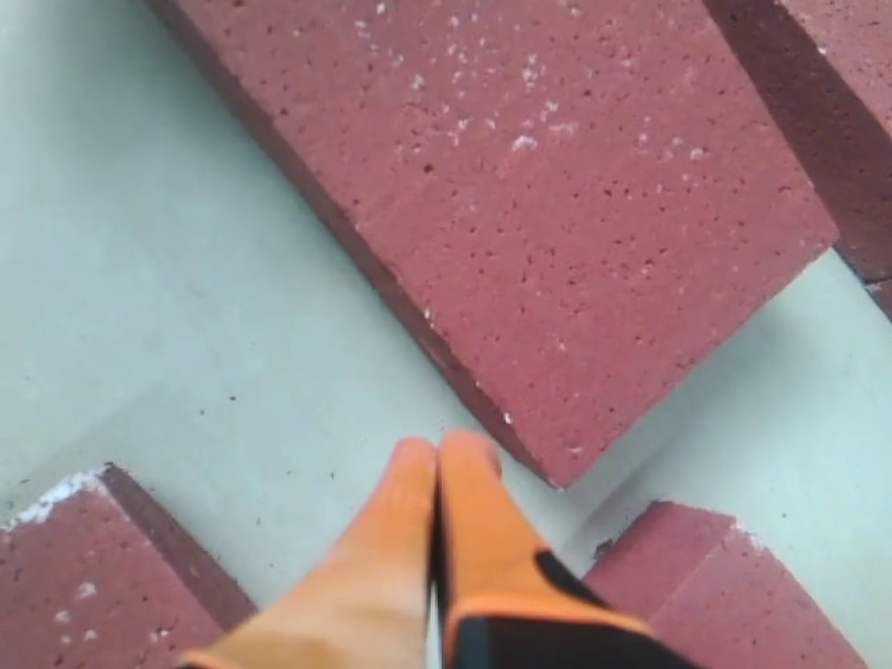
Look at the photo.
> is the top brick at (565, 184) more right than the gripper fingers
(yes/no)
yes
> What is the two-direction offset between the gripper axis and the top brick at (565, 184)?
3.6 centimetres to the right, 3.7 centimetres up
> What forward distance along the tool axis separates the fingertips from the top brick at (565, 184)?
roughly 9.3 centimetres
